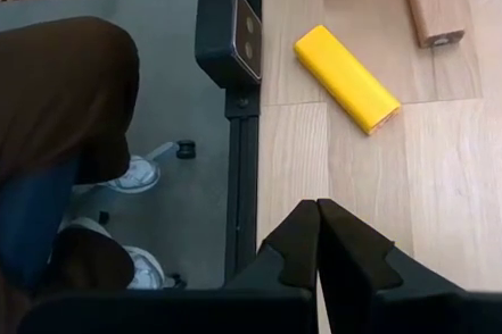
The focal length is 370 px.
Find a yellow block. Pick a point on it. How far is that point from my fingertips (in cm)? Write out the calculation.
Where the fingertips would meet: at (318, 211), depth ≈ 10.9 cm
Yellow block: at (363, 97), depth ≈ 21.6 cm
Forward = object depth - fingertip depth = 21.6 - 10.9 = 10.7 cm
Right of the fingertips ≈ 3.7 cm
Down from the fingertips ≈ -4.9 cm
Distance = √(forward² + right² + down²) = √(10.7² + 3.7² + (-4.9)²) = 12.3 cm
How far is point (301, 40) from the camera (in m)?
0.234
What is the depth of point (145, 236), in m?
1.044
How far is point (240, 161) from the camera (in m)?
0.239
